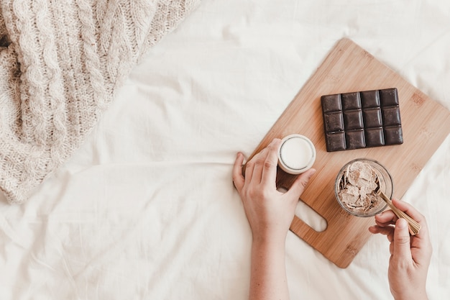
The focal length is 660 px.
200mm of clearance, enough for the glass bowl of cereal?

Yes.

